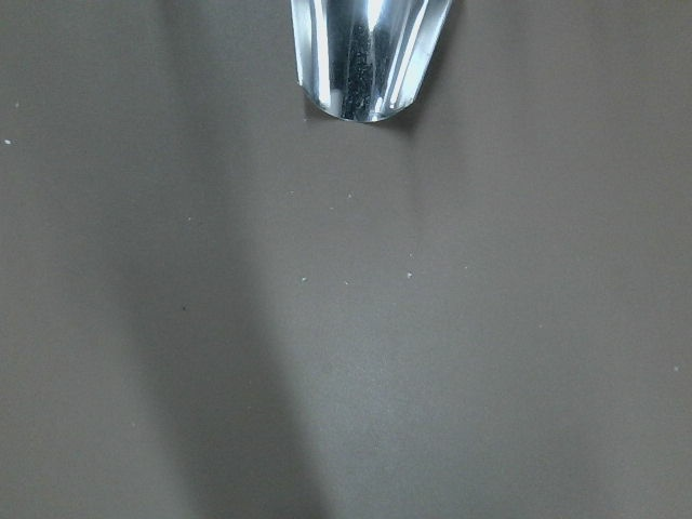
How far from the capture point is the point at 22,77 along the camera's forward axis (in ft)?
0.992

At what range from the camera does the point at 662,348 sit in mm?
331

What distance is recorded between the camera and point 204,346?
1.070 feet

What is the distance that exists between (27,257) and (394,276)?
0.233 meters

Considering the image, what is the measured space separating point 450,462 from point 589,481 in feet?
0.322

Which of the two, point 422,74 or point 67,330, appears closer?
point 422,74

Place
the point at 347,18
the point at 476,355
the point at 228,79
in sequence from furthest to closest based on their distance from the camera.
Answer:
the point at 476,355
the point at 228,79
the point at 347,18

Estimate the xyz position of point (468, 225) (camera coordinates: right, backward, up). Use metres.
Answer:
(0.077, -0.318, 0.021)

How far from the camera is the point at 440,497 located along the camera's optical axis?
0.342m

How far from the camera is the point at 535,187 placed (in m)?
0.316

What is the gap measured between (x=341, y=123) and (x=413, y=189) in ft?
0.200

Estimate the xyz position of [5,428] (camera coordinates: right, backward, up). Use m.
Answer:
(-0.227, -0.331, -0.114)

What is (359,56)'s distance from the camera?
0.286 metres

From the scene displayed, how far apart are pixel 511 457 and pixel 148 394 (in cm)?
24.7

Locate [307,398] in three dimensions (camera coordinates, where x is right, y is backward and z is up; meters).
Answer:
(-0.026, -0.332, -0.093)

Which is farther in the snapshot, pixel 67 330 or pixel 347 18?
pixel 67 330

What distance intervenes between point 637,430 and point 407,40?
296mm

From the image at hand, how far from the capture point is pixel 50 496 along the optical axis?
1.108 feet

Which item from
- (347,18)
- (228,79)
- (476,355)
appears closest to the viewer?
(347,18)

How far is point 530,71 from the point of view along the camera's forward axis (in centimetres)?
30.6

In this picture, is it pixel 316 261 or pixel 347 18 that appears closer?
pixel 347 18

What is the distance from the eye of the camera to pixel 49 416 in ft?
1.084

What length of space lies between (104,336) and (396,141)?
225mm
